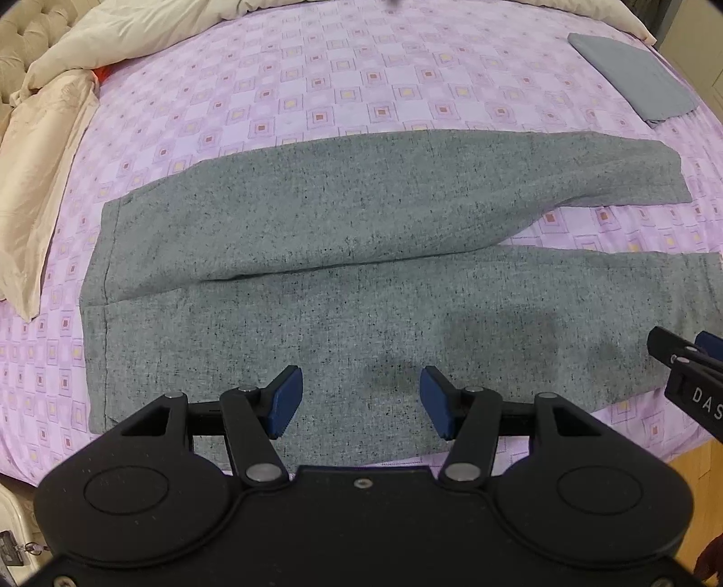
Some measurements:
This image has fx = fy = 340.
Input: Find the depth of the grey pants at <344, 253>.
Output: 29.2 centimeters
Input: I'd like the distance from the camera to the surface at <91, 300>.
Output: 31.7 centimeters
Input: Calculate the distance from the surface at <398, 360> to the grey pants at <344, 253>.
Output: 10.4 centimeters
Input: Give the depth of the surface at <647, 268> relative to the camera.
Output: 27.0 centimeters
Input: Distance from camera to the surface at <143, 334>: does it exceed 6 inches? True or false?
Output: True
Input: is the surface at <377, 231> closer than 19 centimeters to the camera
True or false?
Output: False
